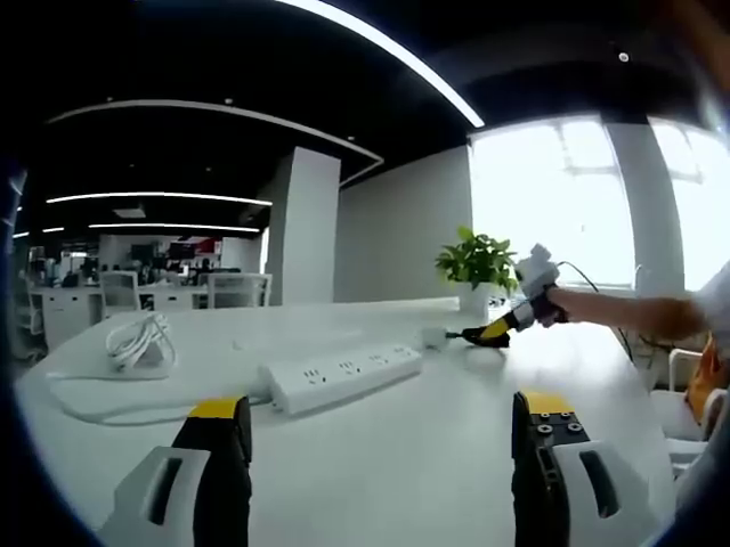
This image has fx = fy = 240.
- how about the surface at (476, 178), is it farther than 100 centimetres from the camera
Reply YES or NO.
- YES.
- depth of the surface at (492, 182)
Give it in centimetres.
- Estimated at 216.7 centimetres.
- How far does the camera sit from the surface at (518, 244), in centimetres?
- It's 201.2 centimetres away.
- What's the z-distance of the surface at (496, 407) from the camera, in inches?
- The surface at (496, 407) sits about 8.0 inches away.
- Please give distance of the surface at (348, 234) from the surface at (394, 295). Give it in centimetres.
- My estimate is 121.8 centimetres.
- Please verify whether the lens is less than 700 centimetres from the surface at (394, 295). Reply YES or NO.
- YES.
